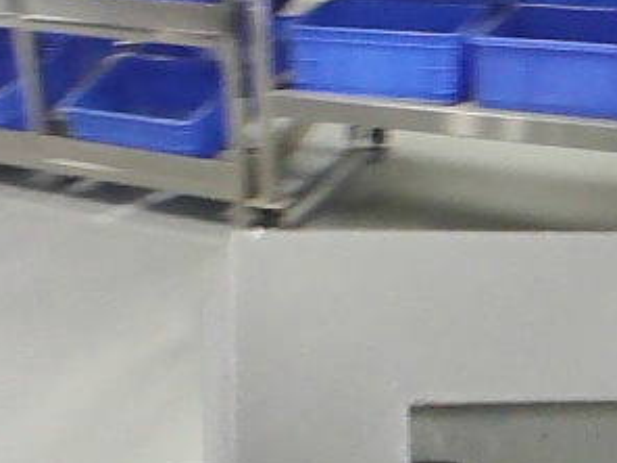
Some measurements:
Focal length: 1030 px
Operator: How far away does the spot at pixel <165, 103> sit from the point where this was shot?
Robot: 306.9 cm.
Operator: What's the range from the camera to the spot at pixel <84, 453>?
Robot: Looks like 189.1 cm.
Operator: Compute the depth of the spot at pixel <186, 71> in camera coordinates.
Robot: 299.7 cm or so.
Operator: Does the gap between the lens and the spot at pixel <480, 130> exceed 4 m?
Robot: nope
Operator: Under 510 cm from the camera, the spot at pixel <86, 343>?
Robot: yep
